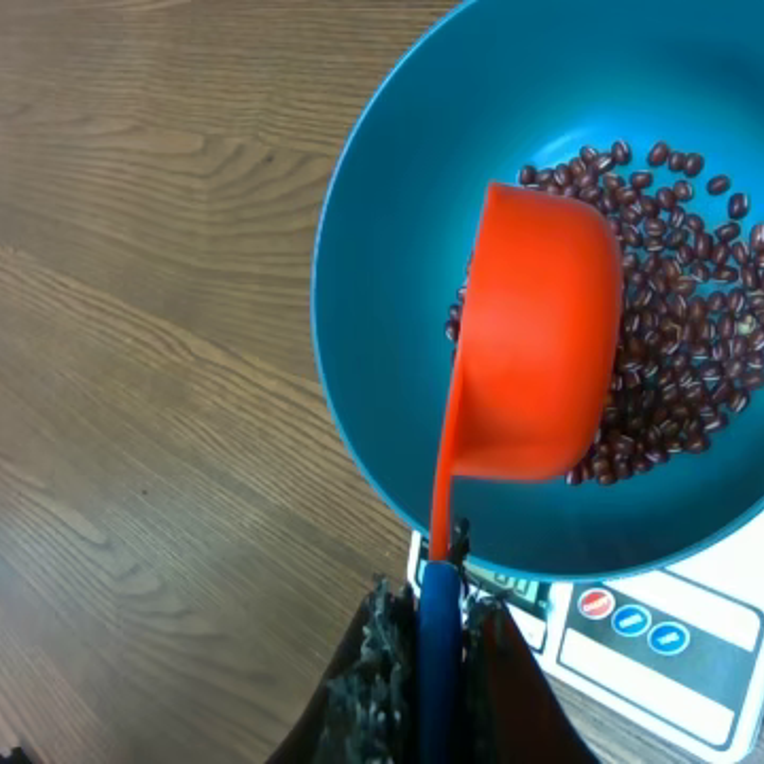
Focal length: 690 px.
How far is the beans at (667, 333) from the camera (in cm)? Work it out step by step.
True size ≈ 9.3 cm
Endpoints: (642, 171), (686, 452)
Apparent size = √((686 - 642)² + (452 - 171)²) = 284 px
Distance from the camera = focal length × true size / apparent size = 690 × 9.3 / 284 = 22.6 cm
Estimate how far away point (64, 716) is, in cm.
50.3
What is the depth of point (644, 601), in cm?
24.9
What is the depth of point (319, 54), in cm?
38.3
